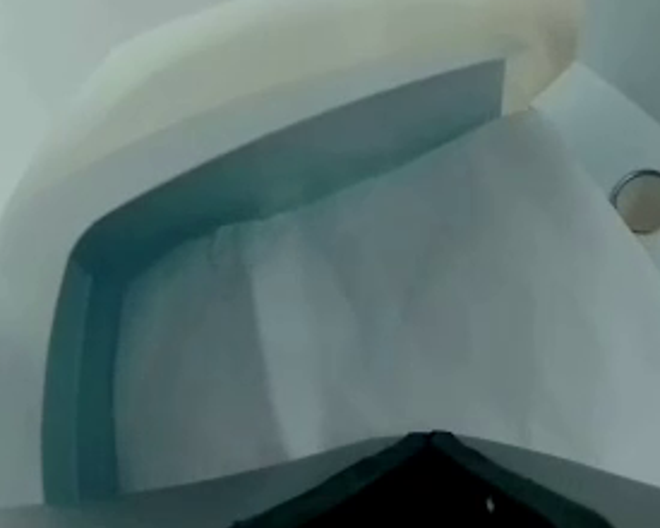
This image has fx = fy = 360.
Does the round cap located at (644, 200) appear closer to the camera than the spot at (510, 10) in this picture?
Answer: yes
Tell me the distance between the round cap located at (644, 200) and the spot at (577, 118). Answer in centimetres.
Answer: I get 5.5 cm.
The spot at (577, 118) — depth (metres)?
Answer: That's 0.140 m.
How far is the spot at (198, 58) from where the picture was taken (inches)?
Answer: Close to 14.3 in.
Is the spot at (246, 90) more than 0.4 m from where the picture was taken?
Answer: no
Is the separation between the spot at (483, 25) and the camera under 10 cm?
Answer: no
